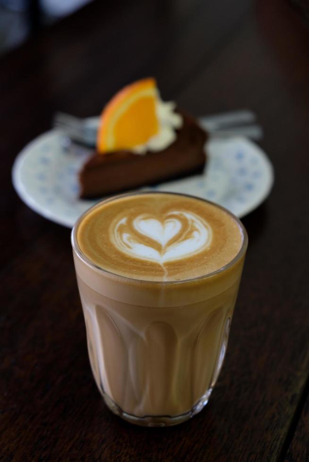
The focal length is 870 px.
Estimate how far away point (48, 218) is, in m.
0.561
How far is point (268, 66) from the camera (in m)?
0.800
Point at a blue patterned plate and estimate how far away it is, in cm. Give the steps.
Location: (218, 179)
Edge pixels: (14, 179), (273, 176)
Size in the image = sqrt((273 - 14)**2 + (179 - 176)**2) = 259 px
True size ~ 18.3 cm
Depth = focal length * true size / size in the image = 870 * 18.3 / 259 = 61.5 cm
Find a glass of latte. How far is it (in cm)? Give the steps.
Location: (157, 301)
Edge pixels: (155, 425), (160, 193)
Size in the image = sqrt((160 - 155)**2 + (425 - 193)**2) = 232 px
True size ~ 11.3 cm
Depth = focal length * true size / size in the image = 870 * 11.3 / 232 = 42.4 cm
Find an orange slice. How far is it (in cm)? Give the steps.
Location: (129, 118)
Edge pixels: (102, 152), (154, 80)
Size in the image = sqrt((154 - 102)**2 + (152 - 80)**2) = 89 px
True size ~ 6.4 cm
Depth = focal length * true size / size in the image = 870 * 6.4 / 89 = 62.6 cm
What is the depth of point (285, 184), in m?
0.605
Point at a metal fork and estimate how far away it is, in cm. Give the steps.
Location: (207, 122)
Edge pixels: (54, 126), (258, 125)
Size in the image = sqrt((258 - 54)**2 + (126 - 125)**2) = 204 px
True size ~ 15.5 cm
Depth = focal length * true size / size in the image = 870 * 15.5 / 204 = 66.1 cm
